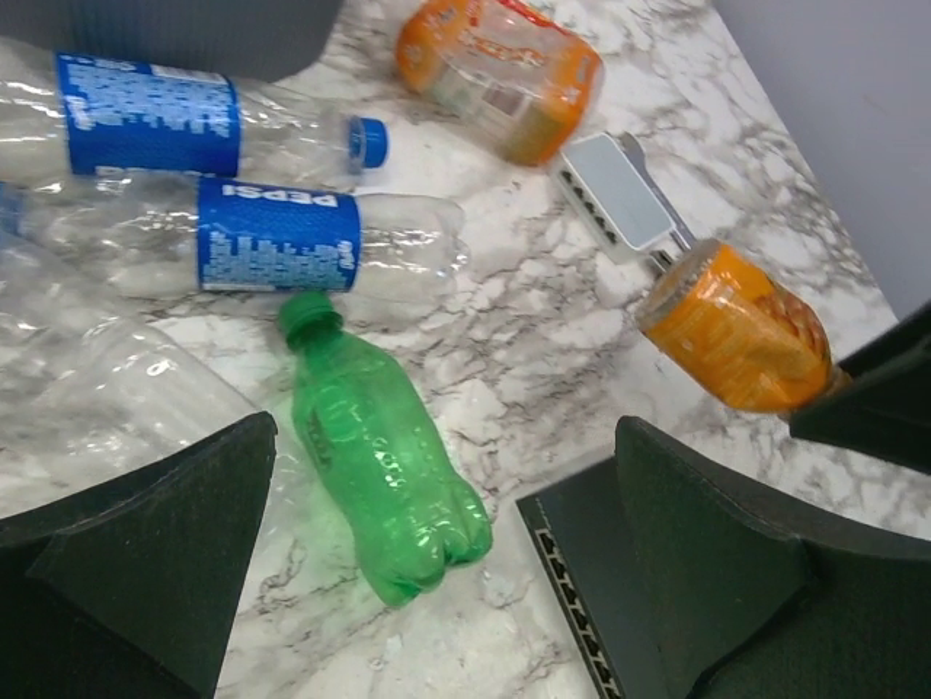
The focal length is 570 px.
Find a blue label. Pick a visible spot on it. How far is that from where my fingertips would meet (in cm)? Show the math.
Where the fingertips would meet: at (444, 429), depth ≈ 14.9 cm
Blue label: at (134, 115), depth ≈ 26.4 cm
Forward = object depth − fingertip depth = 26.4 − 14.9 = 11.5 cm
Right of the fingertips ≈ -15.1 cm
Down from the fingertips ≈ -13.2 cm
Straight-line distance = √(forward² + right² + down²) = √(11.5² + (-15.1)² + (-13.2)²) = 23.1 cm
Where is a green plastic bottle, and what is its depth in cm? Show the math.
Location: (418, 520)
Edges: (318, 469), (424, 407)
Span in the image = √((424 − 318)² + (469 − 407)²) = 123 px
Real span ≈ 5.6 cm
Depth = focal length × real span ÷ span in the image = 570 × 5.6 ÷ 123 = 26.0 cm
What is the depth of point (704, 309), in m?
0.280
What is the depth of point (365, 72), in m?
0.417
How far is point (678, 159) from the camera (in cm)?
55.9
